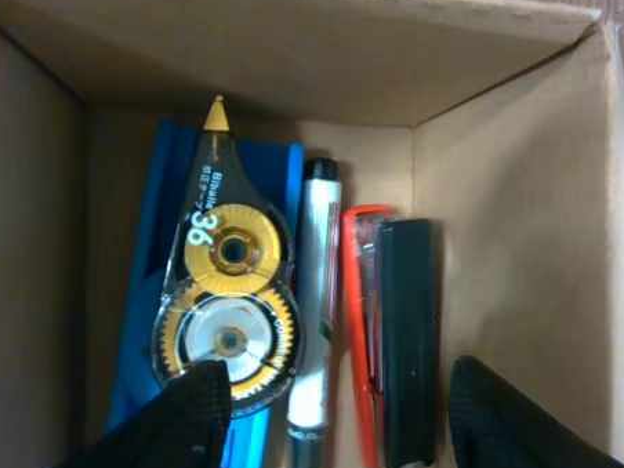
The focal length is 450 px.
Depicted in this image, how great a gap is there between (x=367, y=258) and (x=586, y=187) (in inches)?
3.27

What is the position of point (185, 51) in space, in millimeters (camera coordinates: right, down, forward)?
(-32, -46, 113)

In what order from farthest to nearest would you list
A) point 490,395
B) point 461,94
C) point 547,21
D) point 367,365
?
point 367,365 > point 461,94 > point 547,21 > point 490,395

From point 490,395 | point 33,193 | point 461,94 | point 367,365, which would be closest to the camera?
point 490,395

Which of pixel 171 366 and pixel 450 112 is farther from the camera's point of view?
pixel 450 112

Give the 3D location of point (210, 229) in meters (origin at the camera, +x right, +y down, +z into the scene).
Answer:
(-0.031, -0.001, 0.138)

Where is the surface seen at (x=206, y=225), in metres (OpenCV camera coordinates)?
(-0.032, -0.003, 0.137)

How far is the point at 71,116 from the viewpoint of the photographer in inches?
5.84

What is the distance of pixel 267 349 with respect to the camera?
0.472 ft

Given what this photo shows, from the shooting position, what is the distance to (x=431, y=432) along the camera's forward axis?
163 mm

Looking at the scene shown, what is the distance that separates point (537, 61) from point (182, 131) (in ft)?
0.38

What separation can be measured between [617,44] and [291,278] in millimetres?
110

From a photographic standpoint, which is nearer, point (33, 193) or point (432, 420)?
point (33, 193)

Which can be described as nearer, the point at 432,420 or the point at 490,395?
the point at 490,395

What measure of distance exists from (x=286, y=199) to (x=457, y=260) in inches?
2.63

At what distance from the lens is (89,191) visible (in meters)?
0.17

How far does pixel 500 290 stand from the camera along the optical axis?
0.14m

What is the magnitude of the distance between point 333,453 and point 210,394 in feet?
0.40

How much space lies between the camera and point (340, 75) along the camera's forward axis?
12.9 cm

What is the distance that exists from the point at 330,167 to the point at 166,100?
6.3cm

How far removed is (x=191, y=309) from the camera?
0.14 meters

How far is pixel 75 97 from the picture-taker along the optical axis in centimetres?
15.1

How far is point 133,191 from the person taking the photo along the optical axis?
0.556 feet
